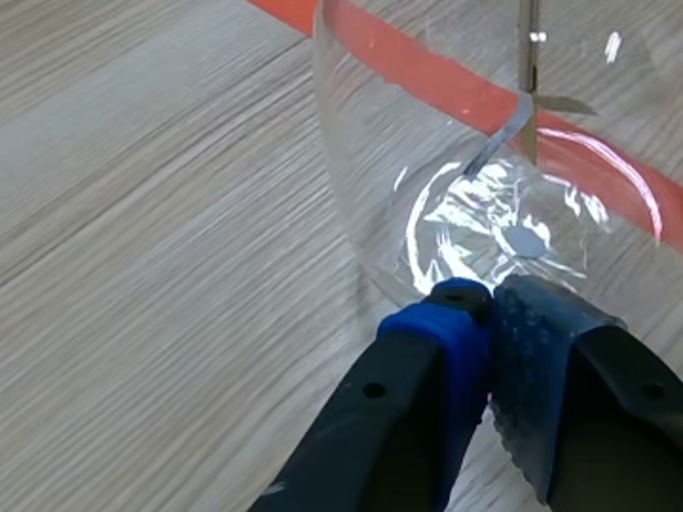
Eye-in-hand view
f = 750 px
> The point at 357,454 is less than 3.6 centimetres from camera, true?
No
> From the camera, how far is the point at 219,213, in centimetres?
22.2 centimetres
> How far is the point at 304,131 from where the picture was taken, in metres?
0.237 metres
